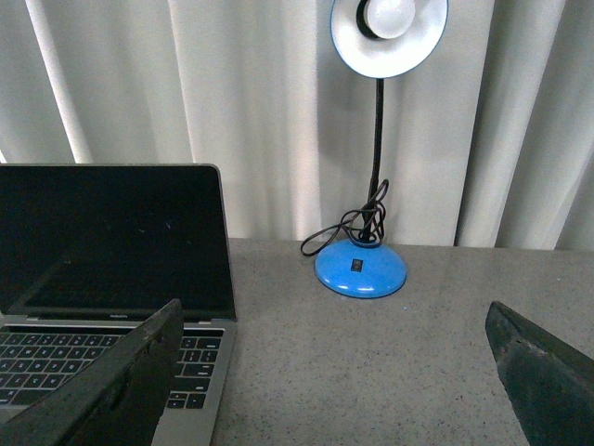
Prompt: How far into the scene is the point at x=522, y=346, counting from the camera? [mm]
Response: Approximately 84 millimeters.

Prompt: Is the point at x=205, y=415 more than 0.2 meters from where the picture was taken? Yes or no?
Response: Yes

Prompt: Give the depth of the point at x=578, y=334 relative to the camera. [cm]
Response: I'd estimate 45.8 centimeters.

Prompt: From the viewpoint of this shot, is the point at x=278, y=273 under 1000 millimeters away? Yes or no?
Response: Yes

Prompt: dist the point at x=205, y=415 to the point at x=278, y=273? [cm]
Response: Straight line: 24.9 centimeters.

